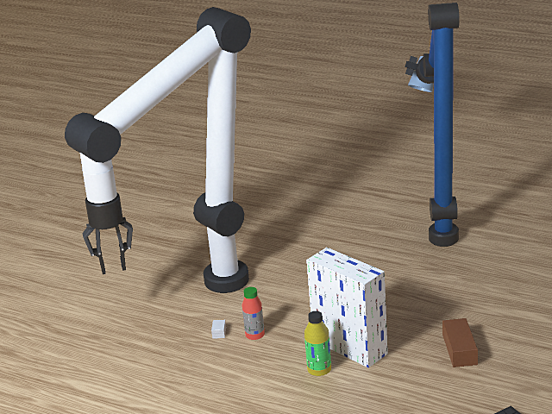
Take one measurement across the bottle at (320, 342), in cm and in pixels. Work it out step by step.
Real span ~ 5.0 cm
Endpoints: (305, 344), (329, 342)
Span in the image = sqrt((329 - 305)**2 + (344 - 342)**2) = 24 px
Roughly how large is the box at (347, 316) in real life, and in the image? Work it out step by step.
Real span ~ 23.1 cm
Endpoints: (344, 254), (350, 358)
Span in the image = sqrt((350 - 344)**2 + (358 - 254)**2) = 104 px
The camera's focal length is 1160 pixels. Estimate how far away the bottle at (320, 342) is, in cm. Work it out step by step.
Distance from the camera = focal length * real span / span in the image = 1160 * 5.0 / 24 = 241.7 cm
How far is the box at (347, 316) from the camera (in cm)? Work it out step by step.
Distance from the camera = focal length * real span / span in the image = 1160 * 23.1 / 104 = 257.7 cm
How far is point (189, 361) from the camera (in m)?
2.587
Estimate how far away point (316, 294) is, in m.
2.538
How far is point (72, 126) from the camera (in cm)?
245.6
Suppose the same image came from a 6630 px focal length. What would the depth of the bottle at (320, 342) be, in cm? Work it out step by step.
Distance from the camera = focal length * real span / span in the image = 6630 * 5.0 / 24 = 1381.2 cm
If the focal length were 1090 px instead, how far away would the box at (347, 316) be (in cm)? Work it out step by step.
Distance from the camera = focal length * real span / span in the image = 1090 * 23.1 / 104 = 242.1 cm
